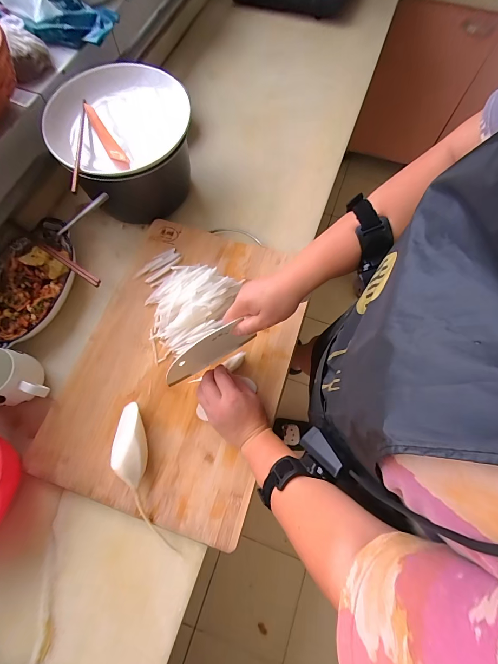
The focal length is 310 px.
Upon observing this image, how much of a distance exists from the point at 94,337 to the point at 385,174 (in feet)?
5.939

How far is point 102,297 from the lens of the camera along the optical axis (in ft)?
1.848

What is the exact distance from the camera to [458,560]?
18.1cm

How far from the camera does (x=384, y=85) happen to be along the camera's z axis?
1202 mm

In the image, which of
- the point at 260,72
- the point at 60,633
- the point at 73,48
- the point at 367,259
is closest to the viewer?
the point at 367,259

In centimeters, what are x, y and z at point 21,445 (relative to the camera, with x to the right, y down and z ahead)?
(-36.3, 18.1, 49.0)

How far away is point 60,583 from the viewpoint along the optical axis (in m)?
0.417

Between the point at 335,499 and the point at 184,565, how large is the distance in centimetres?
26.4

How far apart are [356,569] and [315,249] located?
313 millimetres

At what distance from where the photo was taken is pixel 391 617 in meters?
0.192

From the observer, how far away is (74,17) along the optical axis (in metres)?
0.601

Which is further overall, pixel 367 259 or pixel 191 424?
pixel 191 424

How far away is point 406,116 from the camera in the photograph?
136.7 centimetres

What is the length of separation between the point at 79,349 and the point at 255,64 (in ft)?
2.865

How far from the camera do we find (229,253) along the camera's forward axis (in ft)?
1.960

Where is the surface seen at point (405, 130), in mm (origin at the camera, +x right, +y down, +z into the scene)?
(731, -938, 1433)

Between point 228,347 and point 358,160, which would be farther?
point 358,160

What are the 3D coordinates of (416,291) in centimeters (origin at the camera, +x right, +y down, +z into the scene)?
(10.4, -2.5, 19.0)

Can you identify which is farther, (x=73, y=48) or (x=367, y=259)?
(x=73, y=48)

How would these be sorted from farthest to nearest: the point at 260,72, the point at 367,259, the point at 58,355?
the point at 260,72
the point at 58,355
the point at 367,259

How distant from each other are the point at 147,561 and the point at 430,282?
0.496 metres

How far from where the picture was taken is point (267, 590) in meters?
1.040

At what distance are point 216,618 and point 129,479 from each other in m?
0.946
